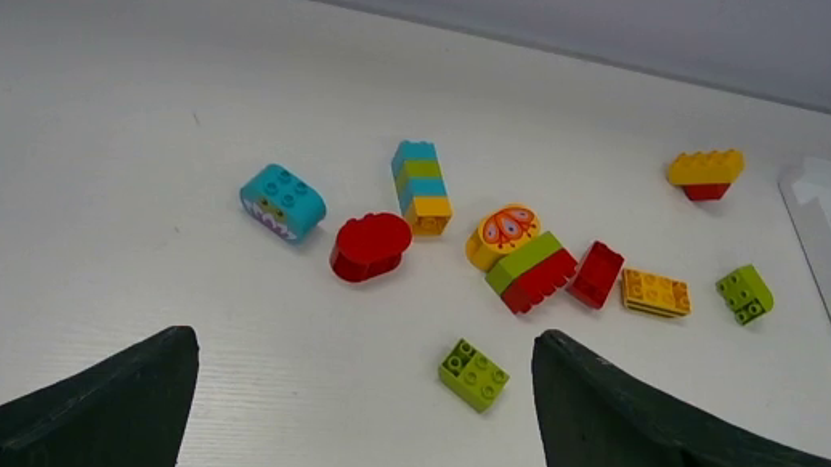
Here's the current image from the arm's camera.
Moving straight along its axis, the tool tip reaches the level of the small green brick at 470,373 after 0.15 m.
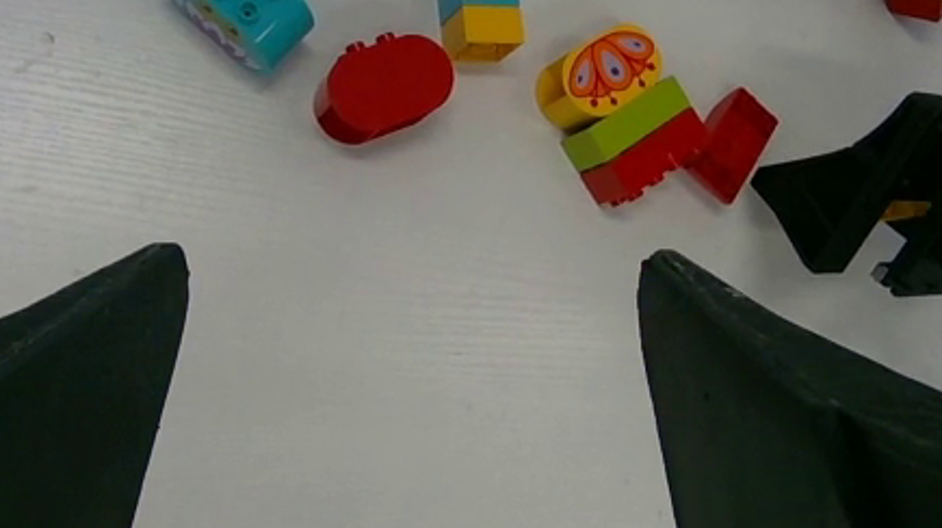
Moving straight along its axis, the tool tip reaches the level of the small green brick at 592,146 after 0.20 m.
